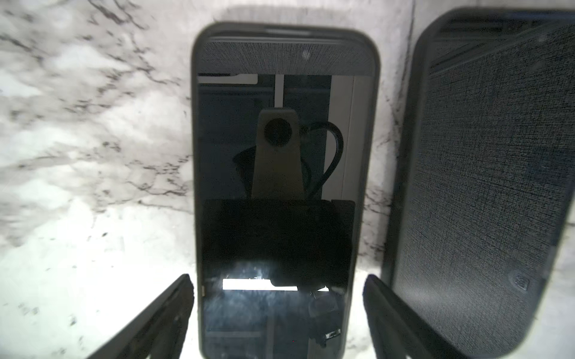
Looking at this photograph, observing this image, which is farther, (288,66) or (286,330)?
(286,330)

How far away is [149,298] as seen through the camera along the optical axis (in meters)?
0.10

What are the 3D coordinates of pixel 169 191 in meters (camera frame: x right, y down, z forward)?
(-0.052, 0.008, 0.096)

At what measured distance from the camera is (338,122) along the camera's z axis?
91 mm

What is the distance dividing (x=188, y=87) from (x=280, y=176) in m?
0.06

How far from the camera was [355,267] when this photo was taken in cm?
10.4

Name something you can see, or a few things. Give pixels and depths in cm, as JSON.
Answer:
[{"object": "dark phone", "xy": [280, 140], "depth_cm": 9.2}]

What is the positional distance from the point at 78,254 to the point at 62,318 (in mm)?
37

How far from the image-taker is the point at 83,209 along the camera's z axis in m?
0.10

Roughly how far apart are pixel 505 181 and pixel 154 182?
0.519 ft

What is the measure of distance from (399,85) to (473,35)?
28 mm

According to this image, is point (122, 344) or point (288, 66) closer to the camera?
point (122, 344)

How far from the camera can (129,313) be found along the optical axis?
4.14 inches

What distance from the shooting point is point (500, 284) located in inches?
3.92

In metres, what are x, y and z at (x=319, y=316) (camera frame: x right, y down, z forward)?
(0.021, 0.072, 0.106)

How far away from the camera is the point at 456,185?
88 mm

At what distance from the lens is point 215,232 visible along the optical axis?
0.10 metres

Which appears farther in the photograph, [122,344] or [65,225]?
[65,225]
